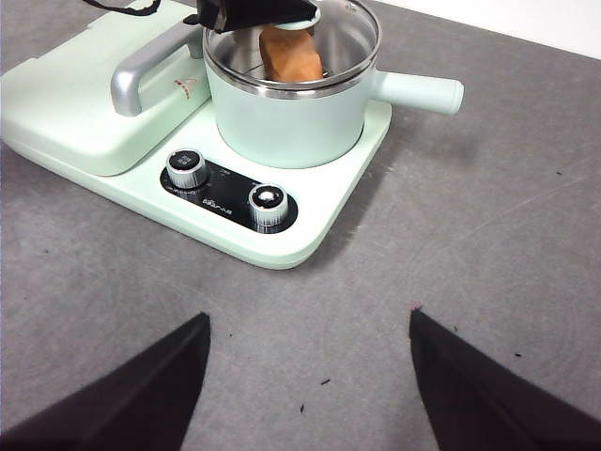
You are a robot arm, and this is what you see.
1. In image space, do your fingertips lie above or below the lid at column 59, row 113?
below
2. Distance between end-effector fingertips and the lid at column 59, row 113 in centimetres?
37.4cm
